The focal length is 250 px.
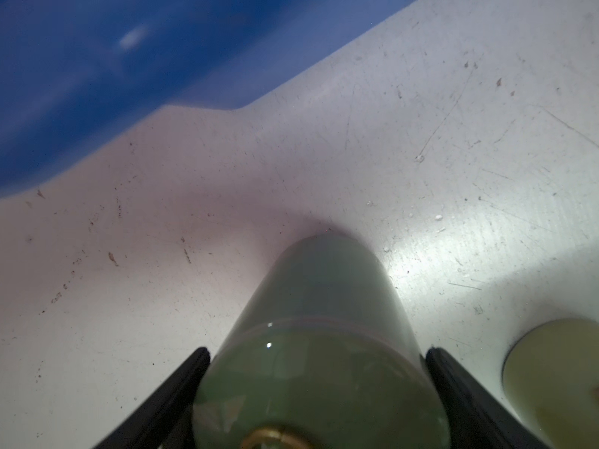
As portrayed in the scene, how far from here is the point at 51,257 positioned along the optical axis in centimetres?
19.7

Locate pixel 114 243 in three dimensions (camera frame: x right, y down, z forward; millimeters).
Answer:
(-129, 12, 186)

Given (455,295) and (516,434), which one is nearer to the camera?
(516,434)

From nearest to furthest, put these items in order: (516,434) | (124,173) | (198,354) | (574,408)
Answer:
(516,434) → (198,354) → (574,408) → (124,173)

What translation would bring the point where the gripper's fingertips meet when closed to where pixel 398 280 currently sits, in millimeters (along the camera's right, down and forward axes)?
(58, -15, 64)

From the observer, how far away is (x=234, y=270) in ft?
0.578

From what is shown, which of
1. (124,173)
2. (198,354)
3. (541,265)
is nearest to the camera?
(198,354)

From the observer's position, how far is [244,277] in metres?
0.176

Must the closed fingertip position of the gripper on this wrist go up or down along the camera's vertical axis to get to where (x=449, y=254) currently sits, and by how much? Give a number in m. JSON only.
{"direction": "up", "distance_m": 0.032}

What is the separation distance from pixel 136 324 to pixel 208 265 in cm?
7.6

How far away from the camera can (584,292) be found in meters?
0.143

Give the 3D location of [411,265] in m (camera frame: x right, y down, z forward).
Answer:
(0.072, 0.025, 0.157)

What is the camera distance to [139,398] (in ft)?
0.701

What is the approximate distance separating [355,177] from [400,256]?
5.6 centimetres

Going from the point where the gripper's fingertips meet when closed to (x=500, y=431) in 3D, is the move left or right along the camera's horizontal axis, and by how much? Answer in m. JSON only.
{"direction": "right", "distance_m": 0.041}

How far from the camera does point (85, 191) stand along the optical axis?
0.593 ft

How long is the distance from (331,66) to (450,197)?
3.92 inches

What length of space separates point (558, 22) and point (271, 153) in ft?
0.538

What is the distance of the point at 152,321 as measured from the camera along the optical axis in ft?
0.642

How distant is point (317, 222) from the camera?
0.525 feet

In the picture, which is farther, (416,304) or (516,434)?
(416,304)

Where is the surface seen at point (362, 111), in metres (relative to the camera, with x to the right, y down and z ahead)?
(0.037, -0.061, 0.142)

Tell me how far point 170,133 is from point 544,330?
0.857ft

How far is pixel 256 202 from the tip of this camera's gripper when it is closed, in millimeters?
98

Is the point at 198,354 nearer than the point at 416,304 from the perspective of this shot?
Yes

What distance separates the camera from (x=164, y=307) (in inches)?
7.53

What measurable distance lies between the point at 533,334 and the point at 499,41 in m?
0.165
